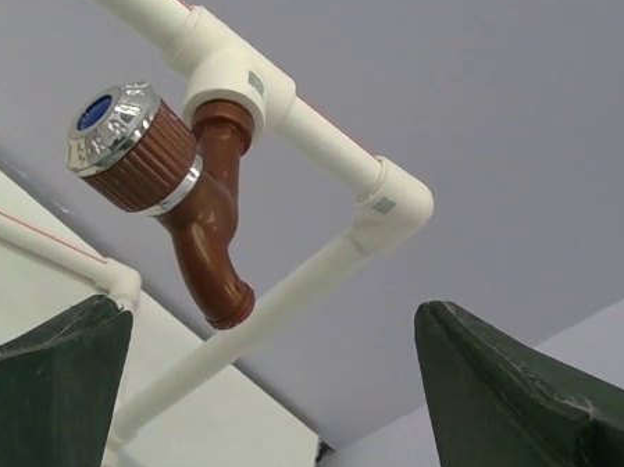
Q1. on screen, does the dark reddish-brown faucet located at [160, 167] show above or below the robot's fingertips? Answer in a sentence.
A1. The dark reddish-brown faucet located at [160, 167] appears above the robot's fingertips in the camera image.

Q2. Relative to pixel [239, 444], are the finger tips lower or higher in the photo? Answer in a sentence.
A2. The finger tips are higher in the photo.

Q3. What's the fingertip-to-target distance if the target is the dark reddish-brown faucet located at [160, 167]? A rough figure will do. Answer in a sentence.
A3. The straight-line distance between the gripper tips and the dark reddish-brown faucet located at [160, 167] is 7 centimetres.

